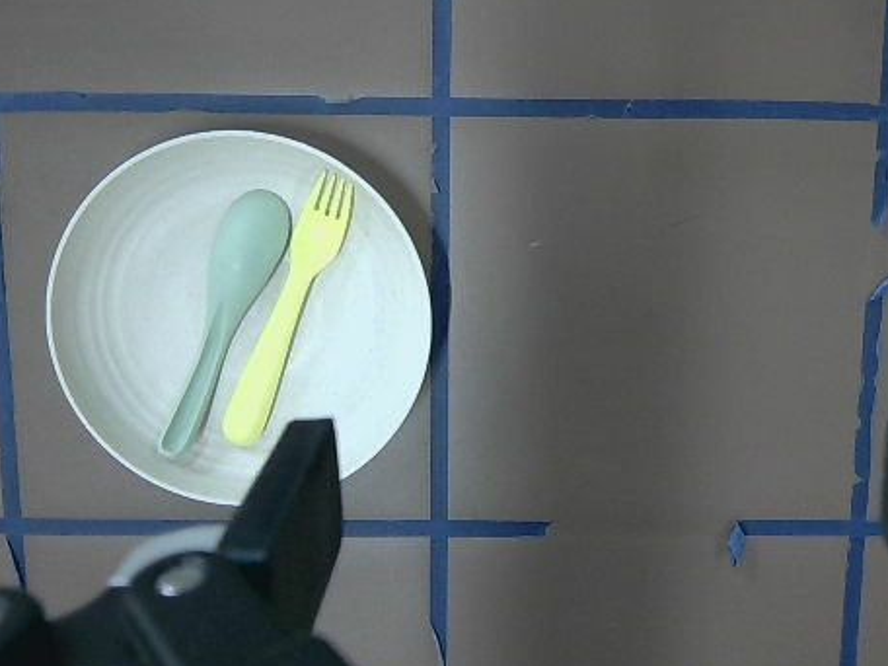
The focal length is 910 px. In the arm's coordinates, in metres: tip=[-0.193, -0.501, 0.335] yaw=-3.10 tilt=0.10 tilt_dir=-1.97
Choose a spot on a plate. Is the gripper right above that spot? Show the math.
Plate: at (121, 324)
Where the gripper would land: (552, 223)
Gap right in the image ≈ -0.233 m
Gap up in the image ≈ -0.051 m
Image right, in the arm's axes = (cos(yaw), sin(yaw)) = (cos(-3.10), sin(-3.10)) = (-0.999, -0.042)
Image up, in the arm's axes = (-sin(yaw), cos(yaw)) = (0.042, -0.999)
Move = gap right × image right + gap up × image up = -0.233 × (-0.999, -0.042) + (-0.051) × (0.042, -0.999) = (0.231, 0.061) m
Goal = tip + move = (-0.193, -0.501) + (0.231, 0.061) = (0.038, -0.440) m
Length of the move = √(0.231² + 0.061²) = 0.239 m
Lined up (within 0.02 m)? 0.239 ≥ 0.02, so no
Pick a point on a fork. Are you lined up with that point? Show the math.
Fork: at (289, 310)
Where the gripper would land: (552, 223)
Gap right in the image ≈ -0.141 m
Gap up in the image ≈ -0.043 m
Image right, in the arm's axes = (cos(yaw), sin(yaw)) = (cos(-3.10), sin(-3.10)) = (-0.999, -0.042)
Image up, in the arm's axes = (-sin(yaw), cos(yaw)) = (0.042, -0.999)
Move = gap right × image right + gap up × image up = -0.141 × (-0.999, -0.042) + (-0.043) × (0.042, -0.999) = (0.139, 0.049) m
Goal = tip + move = (-0.193, -0.501) + (0.139, 0.049) = (-0.054, -0.452) m
Length of the move = √(0.139² + 0.049²) = 0.147 m
Lined up (within 0.02 m)? 0.147 ≥ 0.02, so no
